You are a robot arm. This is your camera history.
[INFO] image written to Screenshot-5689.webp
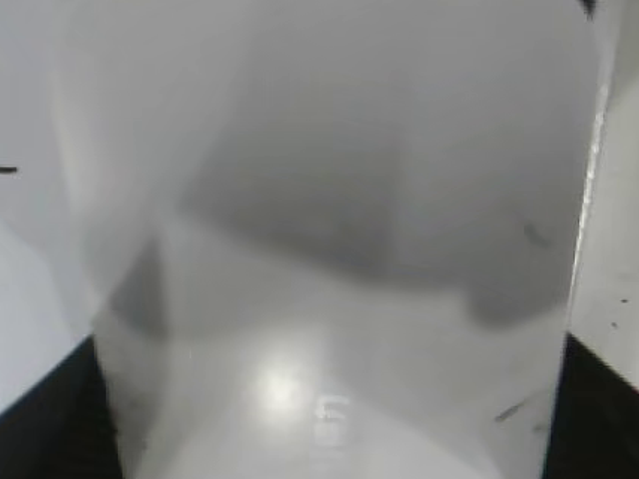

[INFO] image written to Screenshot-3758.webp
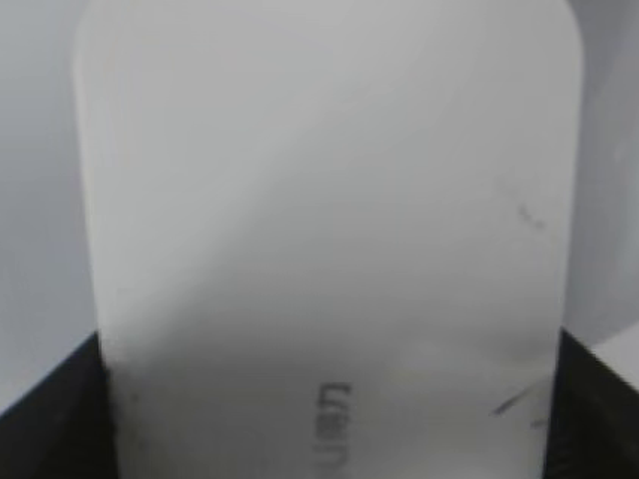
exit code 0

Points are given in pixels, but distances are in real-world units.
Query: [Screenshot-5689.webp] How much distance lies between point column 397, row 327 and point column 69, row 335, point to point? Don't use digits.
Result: Eight centimetres.
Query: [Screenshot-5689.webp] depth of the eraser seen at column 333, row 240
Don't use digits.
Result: Nine centimetres.
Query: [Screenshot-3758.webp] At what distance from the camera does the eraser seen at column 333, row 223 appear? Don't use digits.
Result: Nine centimetres.
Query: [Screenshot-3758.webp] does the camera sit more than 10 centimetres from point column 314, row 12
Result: No.
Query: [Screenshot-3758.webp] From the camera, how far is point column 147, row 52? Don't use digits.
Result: Nine centimetres.
